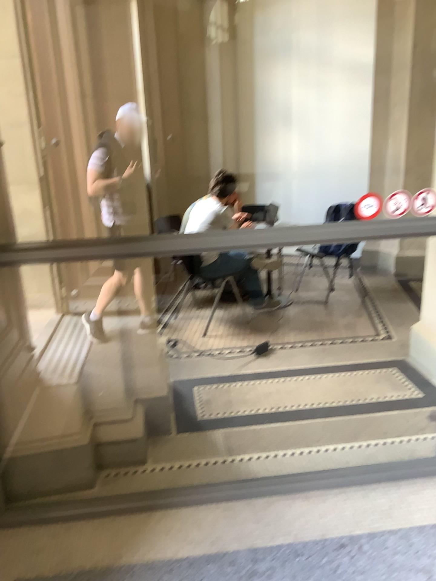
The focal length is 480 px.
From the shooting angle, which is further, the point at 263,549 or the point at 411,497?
the point at 411,497

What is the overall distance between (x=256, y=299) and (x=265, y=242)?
253cm

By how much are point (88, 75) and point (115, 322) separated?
1.11 meters

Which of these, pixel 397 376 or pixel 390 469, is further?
pixel 397 376

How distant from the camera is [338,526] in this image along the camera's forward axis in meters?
1.94

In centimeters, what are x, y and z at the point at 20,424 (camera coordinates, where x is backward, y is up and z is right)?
(-212, -59, -87)

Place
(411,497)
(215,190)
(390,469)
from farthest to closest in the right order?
1. (215,190)
2. (390,469)
3. (411,497)

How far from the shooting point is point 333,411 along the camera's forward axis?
9.20ft

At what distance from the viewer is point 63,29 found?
188 centimetres

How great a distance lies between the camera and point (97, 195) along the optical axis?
211 cm

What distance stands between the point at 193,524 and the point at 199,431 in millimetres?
694

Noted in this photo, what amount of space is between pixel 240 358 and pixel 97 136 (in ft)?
6.32

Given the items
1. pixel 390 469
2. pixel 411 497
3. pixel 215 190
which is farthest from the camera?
pixel 215 190

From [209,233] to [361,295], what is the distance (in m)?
3.22

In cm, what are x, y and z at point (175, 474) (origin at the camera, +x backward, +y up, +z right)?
(-229, -88, -21)

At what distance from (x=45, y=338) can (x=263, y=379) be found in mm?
1609

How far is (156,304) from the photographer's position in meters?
4.49

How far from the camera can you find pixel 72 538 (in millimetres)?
1950

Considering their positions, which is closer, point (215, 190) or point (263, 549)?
point (263, 549)

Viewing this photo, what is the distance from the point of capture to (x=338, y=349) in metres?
3.58

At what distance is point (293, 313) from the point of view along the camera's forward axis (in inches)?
169

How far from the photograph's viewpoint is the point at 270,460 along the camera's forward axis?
7.74 feet

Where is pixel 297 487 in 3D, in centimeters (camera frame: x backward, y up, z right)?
(-215, -88, 35)
